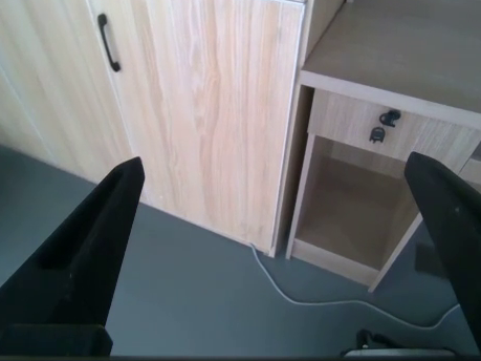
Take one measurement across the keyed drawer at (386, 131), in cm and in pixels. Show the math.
Actual span ≈ 27.2 cm
Opposite edges: (311, 112), (459, 150)
Apparent span = √((459 − 311)² + (150 − 112)²) = 153 px
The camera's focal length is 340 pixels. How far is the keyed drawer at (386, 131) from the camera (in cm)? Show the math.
Depth = focal length × actual span ÷ apparent span = 340 × 27.2 ÷ 153 = 60.4 cm
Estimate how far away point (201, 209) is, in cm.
112.0
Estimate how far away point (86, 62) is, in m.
0.858
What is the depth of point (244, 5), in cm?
57.2
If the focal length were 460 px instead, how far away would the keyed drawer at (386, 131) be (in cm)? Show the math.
Depth = focal length × actual span ÷ apparent span = 460 × 27.2 ÷ 153 = 81.8 cm
